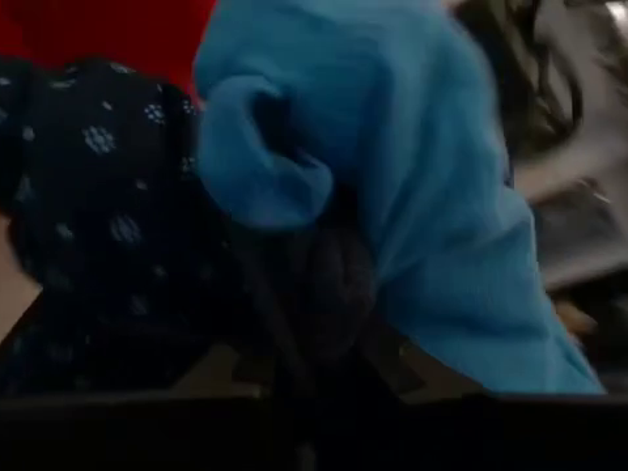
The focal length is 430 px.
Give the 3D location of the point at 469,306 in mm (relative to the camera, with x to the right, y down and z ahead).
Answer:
(41, 19, 117)

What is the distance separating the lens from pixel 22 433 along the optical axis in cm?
3.3

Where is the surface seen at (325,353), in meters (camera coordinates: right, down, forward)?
(0.002, 0.025, 0.091)

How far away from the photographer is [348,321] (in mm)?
86

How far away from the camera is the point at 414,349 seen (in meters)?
0.075

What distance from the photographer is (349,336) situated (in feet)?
0.271

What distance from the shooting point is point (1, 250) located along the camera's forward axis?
31.7 cm

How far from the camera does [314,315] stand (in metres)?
0.092

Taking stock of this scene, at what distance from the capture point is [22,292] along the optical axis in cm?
31.7

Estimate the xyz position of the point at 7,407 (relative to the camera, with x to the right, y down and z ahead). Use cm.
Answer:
(-2.6, 1.4, 3.3)

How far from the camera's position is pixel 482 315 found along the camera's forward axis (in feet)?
0.386

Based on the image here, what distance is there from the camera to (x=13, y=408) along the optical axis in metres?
0.033
